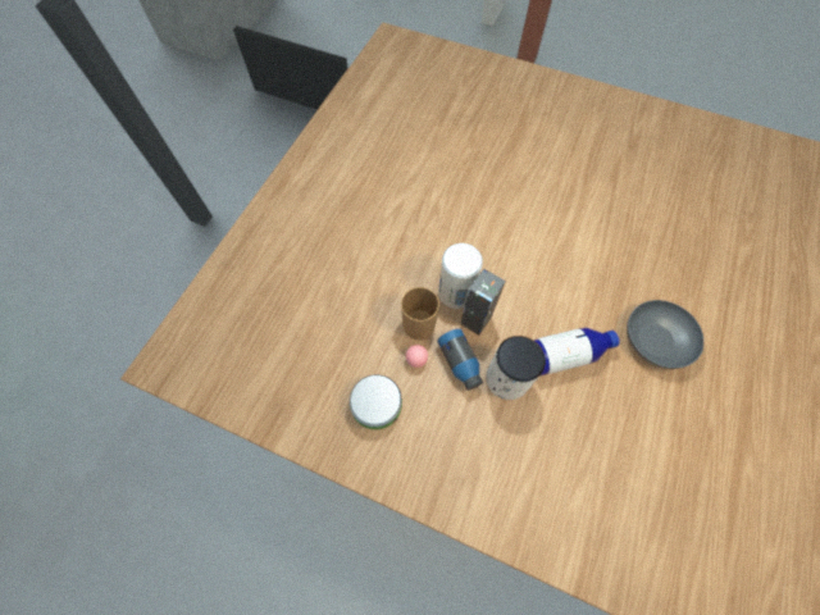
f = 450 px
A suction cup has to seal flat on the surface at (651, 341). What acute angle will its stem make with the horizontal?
90 deg
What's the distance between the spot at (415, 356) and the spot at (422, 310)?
10.6 cm
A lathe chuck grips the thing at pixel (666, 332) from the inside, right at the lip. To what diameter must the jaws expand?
12.2 cm
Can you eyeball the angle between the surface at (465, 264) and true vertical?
90 deg
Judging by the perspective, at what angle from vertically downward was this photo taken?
26 deg
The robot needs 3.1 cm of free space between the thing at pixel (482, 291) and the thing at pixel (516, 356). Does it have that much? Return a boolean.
True
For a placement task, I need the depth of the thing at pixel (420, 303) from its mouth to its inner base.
8.4 cm
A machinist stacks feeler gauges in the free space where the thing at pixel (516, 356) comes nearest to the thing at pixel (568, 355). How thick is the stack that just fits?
0.8 cm
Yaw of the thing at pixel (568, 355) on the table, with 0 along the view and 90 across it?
76 deg
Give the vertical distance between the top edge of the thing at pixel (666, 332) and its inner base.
3.3 cm
